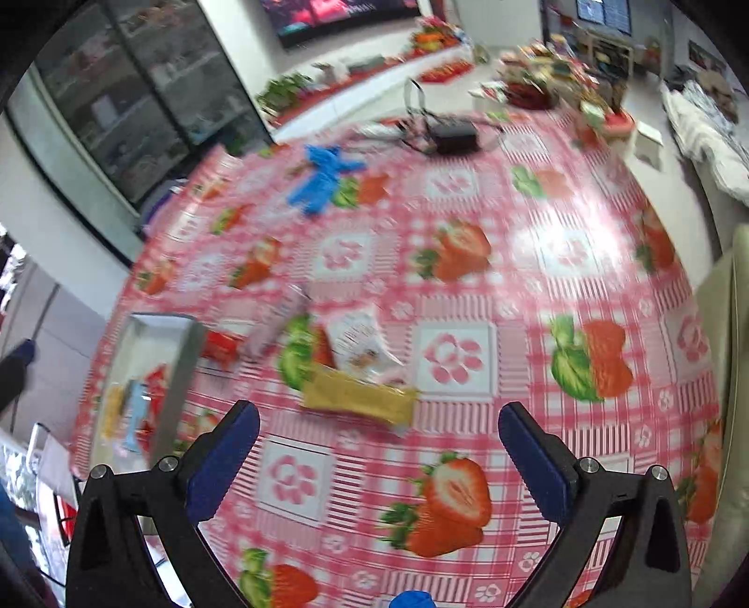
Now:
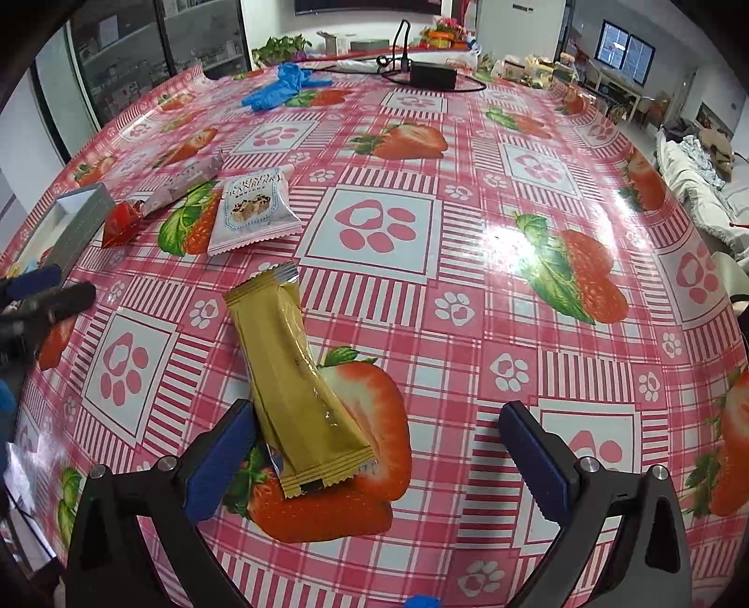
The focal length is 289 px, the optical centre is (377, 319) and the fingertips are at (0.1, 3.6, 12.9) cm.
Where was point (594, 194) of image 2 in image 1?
[614, 263]
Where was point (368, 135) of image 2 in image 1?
[426, 251]
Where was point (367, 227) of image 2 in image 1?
[448, 362]
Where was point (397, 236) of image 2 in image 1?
[470, 367]
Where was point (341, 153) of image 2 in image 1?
[409, 278]
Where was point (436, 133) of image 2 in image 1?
[480, 234]
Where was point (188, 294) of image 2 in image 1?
[330, 425]
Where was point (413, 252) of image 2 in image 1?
[481, 378]
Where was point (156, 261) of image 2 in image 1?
[288, 397]
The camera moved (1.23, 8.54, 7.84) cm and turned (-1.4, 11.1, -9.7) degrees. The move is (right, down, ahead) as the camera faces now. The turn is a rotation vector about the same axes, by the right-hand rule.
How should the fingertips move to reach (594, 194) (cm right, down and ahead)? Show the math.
In image 1: (614, 263)
Lens distortion: too large to triangulate
Estimated depth ≈ 18.3 cm
Right of the camera ≈ 19.1 cm
Down from the camera ≈ -11.0 cm
From the fingertips = (right, down, depth) - fingertips = (19.1, -11.0, 18.3) - (0.1, 3.6, 12.9) = (19.0, -14.6, 5.4) cm
Between the fingers? no
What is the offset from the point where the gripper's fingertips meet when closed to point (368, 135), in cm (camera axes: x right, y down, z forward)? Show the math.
In image 1: (426, 251)
Lens distortion: too large to triangulate
Estimated depth ≈ 21.4 cm
Right of the camera ≈ -0.8 cm
Down from the camera ≈ -16.0 cm
From the fingertips = (right, down, depth) - fingertips = (-0.8, -16.0, 21.4) - (0.1, 3.6, 12.9) = (-0.9, -19.6, 8.5) cm
Between the fingers? no
